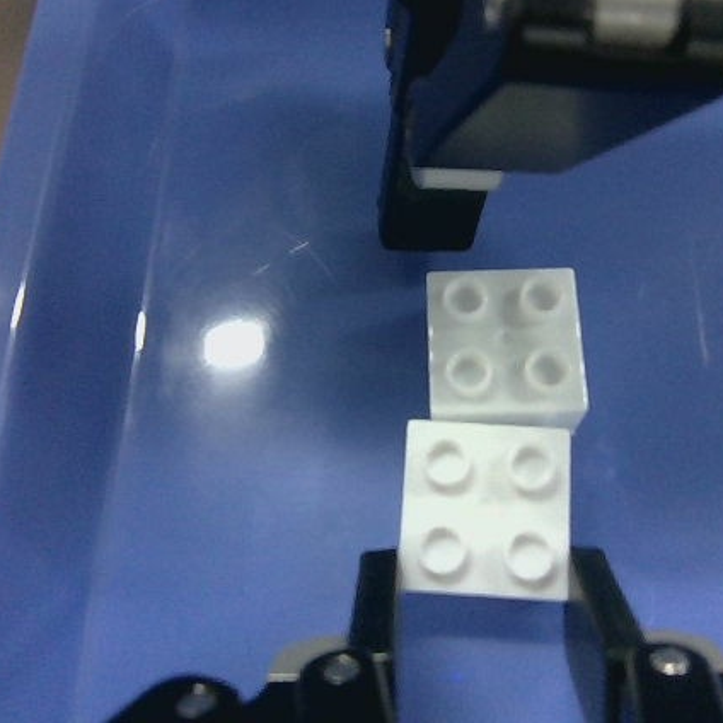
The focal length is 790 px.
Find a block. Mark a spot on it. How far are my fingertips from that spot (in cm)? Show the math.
Where the fingertips would meet: at (481, 599), depth ≈ 16.0 cm
Block: at (485, 514), depth ≈ 14.9 cm
Forward = object depth − fingertip depth = 14.9 − 16.0 = -1.1 cm
Right of the fingertips ≈ 0.0 cm
Down from the fingertips ≈ -2.0 cm
Straight-line distance = √(forward² + right² + down²) = √((-1.1)² + 0.0² + (-2.0)²) = 2.3 cm
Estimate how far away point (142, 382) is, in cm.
18.3
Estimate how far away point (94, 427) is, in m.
0.174
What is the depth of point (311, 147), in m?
0.207
